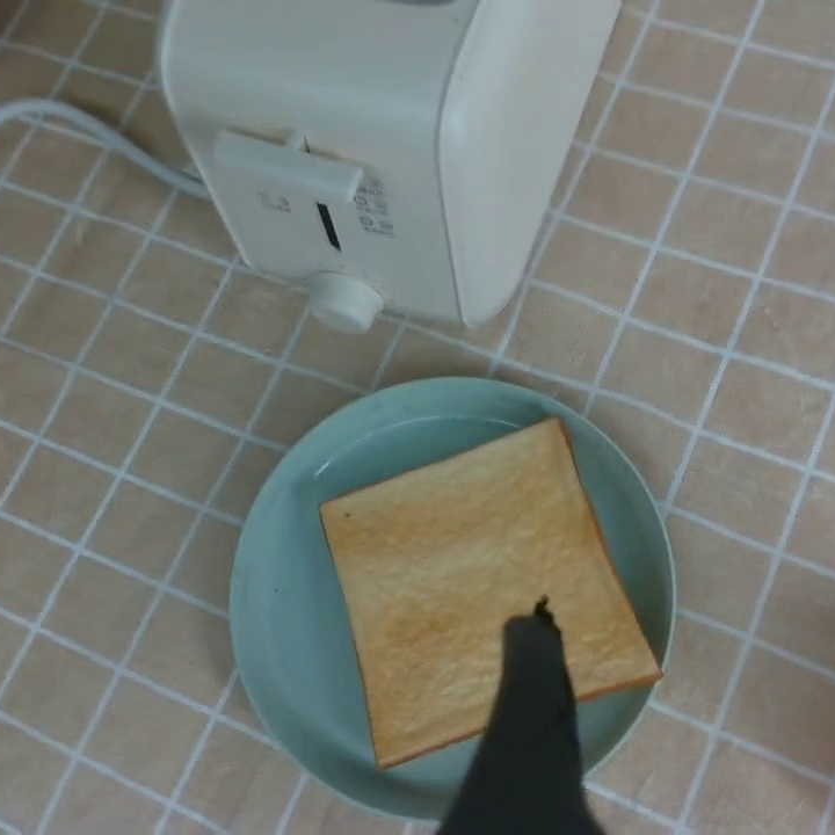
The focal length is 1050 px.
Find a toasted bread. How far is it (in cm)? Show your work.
Location: (464, 541)
Opposite edges: (353, 630), (606, 549)
Size in pixels = √((606 − 353)² + (630 − 549)²) = 266 px
Physical size ≈ 10.6 cm
Depth = focal length × physical size / size in pixels = 1050 × 10.6 / 266 = 41.8 cm
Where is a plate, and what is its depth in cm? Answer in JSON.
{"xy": [418, 421], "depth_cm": 47.0}
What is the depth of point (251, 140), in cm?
36.2
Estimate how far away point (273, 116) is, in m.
0.361
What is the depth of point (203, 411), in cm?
49.8
